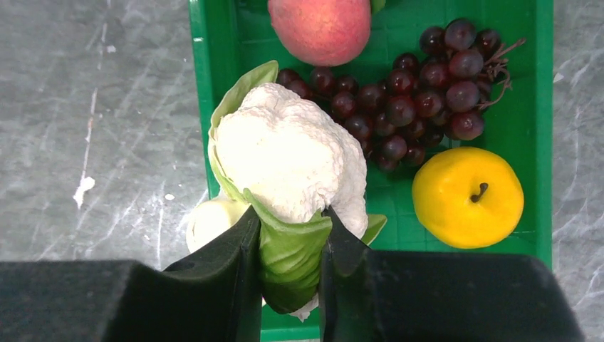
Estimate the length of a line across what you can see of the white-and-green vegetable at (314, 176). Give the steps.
Physical size ≈ 6.4 cm
Edge pixels: (237, 213), (362, 154)
Apparent size = sqrt((362 - 237)^2 + (213 - 154)^2) = 138 px
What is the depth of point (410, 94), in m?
0.217
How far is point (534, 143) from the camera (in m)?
0.217
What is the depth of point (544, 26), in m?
0.207
